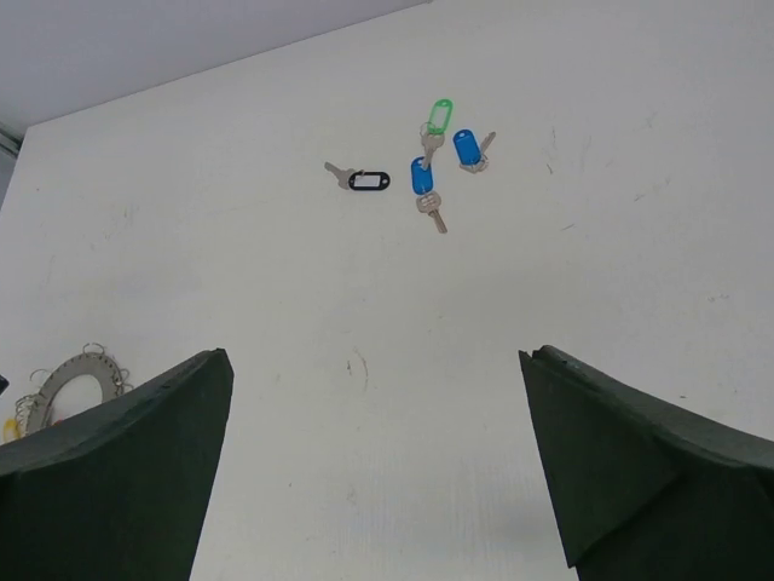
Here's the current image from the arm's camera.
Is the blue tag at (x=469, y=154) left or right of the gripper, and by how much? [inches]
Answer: 4 in to the right
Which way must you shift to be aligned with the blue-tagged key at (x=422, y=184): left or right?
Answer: right
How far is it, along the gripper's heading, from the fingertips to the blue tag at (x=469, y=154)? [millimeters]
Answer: 384 mm
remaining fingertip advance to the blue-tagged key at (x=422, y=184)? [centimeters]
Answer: 36 cm
